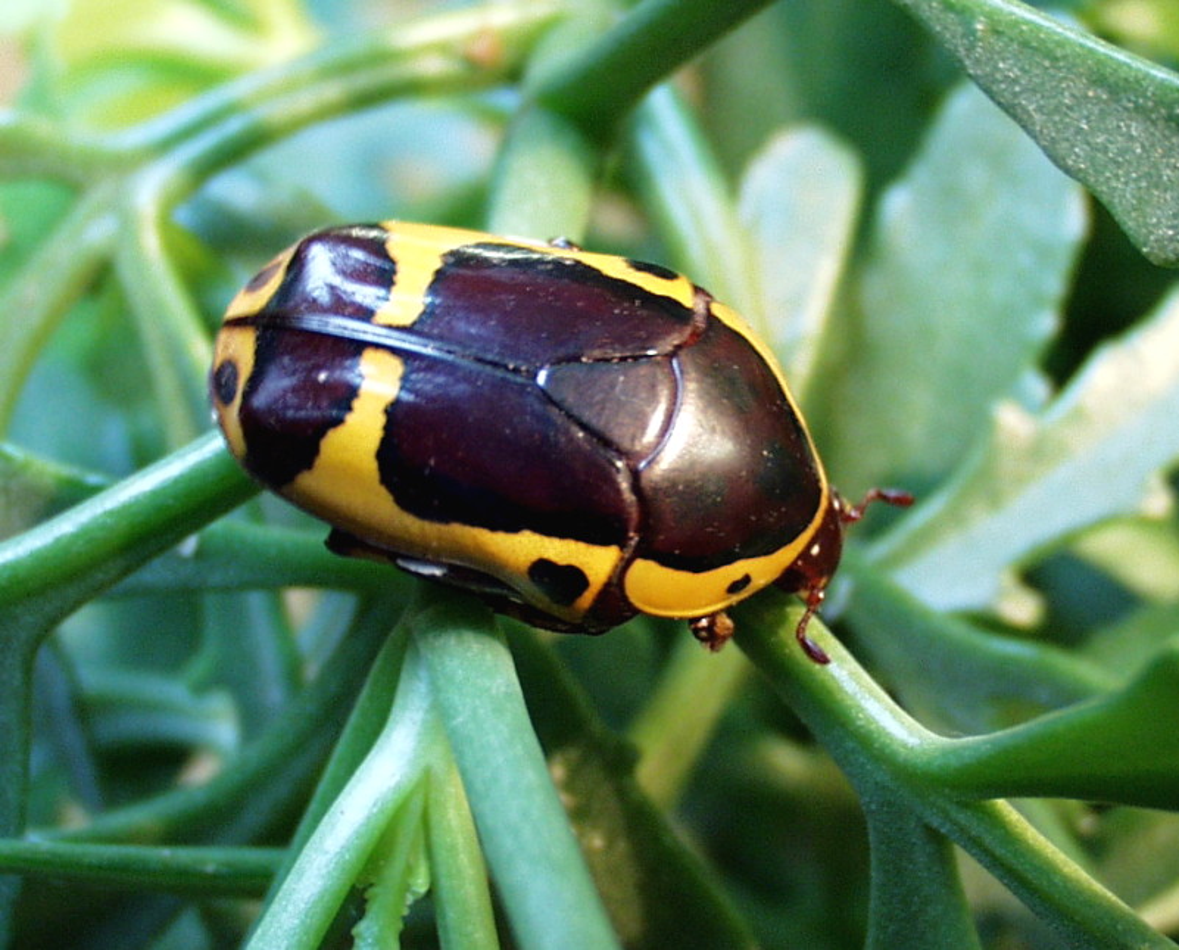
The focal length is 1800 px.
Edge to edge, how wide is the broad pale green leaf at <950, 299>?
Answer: 0.8 cm
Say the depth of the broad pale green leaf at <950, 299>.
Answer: 7.6 cm
